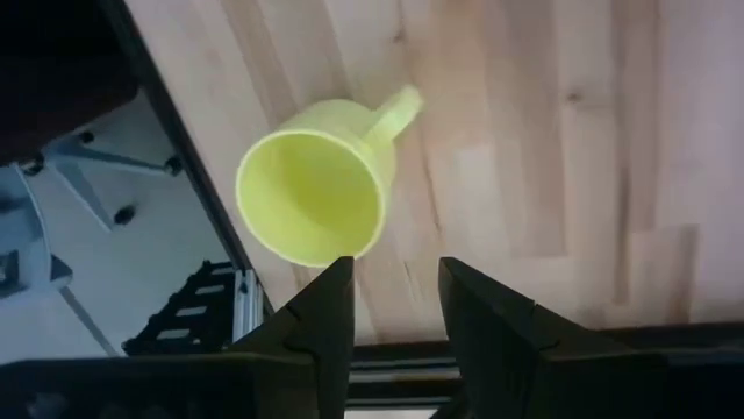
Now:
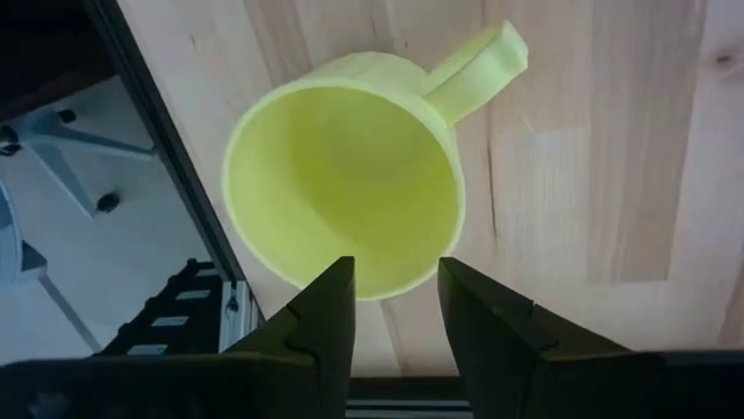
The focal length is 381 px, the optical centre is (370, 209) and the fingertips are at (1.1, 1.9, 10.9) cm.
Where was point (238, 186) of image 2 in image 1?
[248, 195]
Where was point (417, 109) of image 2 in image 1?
[357, 149]
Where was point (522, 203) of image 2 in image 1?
[454, 201]
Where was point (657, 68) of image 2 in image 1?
[533, 102]
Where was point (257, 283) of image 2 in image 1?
[262, 271]
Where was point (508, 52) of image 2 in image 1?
[404, 112]
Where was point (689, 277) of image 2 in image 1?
[583, 253]
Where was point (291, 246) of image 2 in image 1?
[284, 233]
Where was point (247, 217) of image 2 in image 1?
[254, 212]
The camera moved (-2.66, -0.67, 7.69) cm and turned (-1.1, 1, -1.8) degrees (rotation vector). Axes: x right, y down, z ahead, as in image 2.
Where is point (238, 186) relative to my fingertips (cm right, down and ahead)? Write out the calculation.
Match in image 1: (248, 195)
Lens distortion: small
Corrected for the turn = (248, 195) rotated by (1.1, -1, 1.8) degrees = (241, 184)
Disparity in x = 241 - 238 = 3 px, too small to triangulate
Estimated depth ≈ 14.1 cm
Right of the camera = (x - centre x) × depth / focal length = (238 - 370) × 14.1 / 381 = -4.9 cm
Down from the camera = (y - centre y) × depth / focal length = (186 - 209) × 14.1 / 381 = -0.9 cm
Offset = (right, down, depth) - fingertips = (-4.9, -0.9, 14.1) - (1.1, 1.9, 10.9) = (-6.0, -2.8, 3.2) cm
Between the fingers? no
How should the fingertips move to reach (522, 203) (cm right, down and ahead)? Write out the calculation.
Match in image 1: (454, 201)
Lens distortion: small
Corrected for the turn = (454, 201) rotated by (1.1, -1, 1.8) degrees = (447, 196)
Disparity in x = 447 - 522 = -75 px
Pixels from centre = 447 - 370 = 77 px
Depth = (focal length × move right - pixels from centre × move ahead) / disparity = (381 × (-2.66) - 77 × 7.69) / (-75) = (-1013.46 - 592.13) / (-75) = -1605.59 / (-75) = 21.4 cm
Right of the camera = (x - centre x) × depth / focal length = (522 - 370) × 21.4 / 381 = 8.5 cm
Down from the camera = (y - centre y) × depth / focal length = (203 - 209) × 21.4 / 381 = -0.3 cm
Offset = (right, down, depth) - fingertips = (8.5, -0.3, 21.4) - (1.1, 1.9, 10.9) = (7.4, -2.2, 10.5) cm
Between the fingers? no
